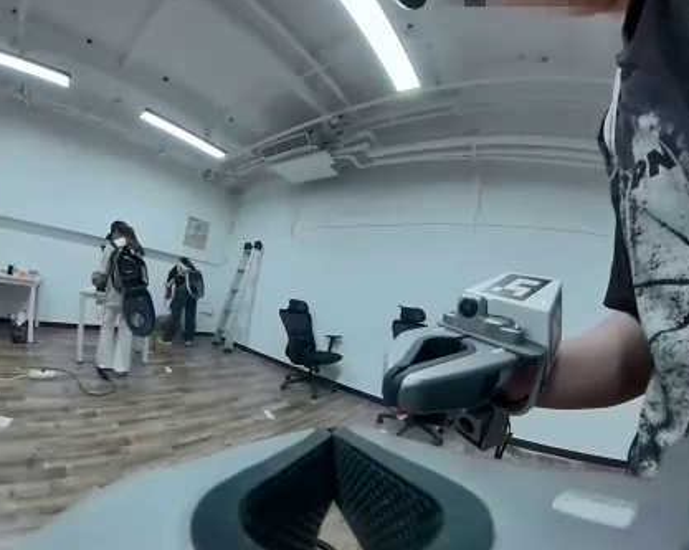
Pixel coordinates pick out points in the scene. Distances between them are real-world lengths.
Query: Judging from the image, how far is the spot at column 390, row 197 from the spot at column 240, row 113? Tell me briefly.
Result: roughly 238cm
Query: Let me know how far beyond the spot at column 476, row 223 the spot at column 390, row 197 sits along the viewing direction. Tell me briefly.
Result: Close to 60cm.
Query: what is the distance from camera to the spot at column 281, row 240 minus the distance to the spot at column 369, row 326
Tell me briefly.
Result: Around 107cm, I think.
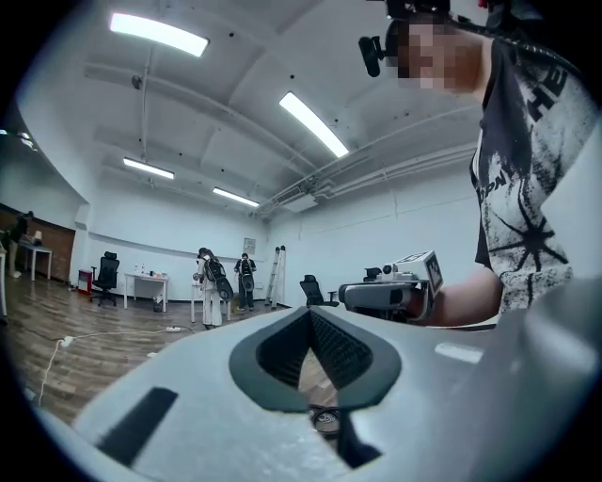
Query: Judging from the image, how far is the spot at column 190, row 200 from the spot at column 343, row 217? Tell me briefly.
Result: roughly 444cm
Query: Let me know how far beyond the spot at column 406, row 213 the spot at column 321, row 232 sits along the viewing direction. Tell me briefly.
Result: Close to 135cm.
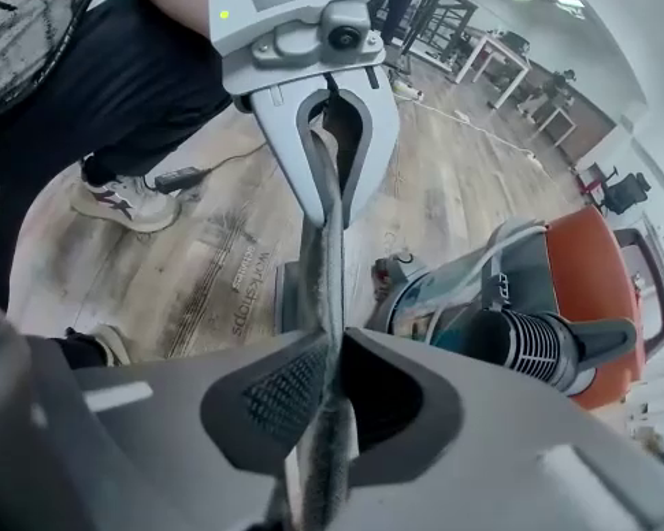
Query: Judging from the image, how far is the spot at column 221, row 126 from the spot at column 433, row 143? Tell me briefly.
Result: roughly 94cm
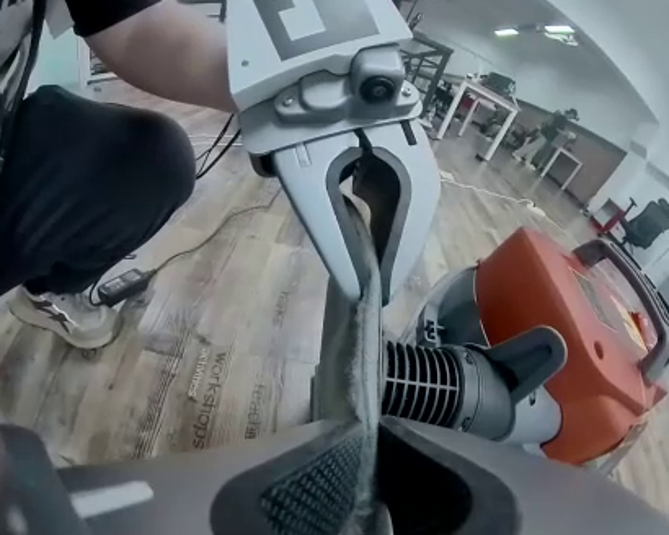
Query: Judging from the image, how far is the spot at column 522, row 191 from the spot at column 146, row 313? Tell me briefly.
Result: roughly 305cm
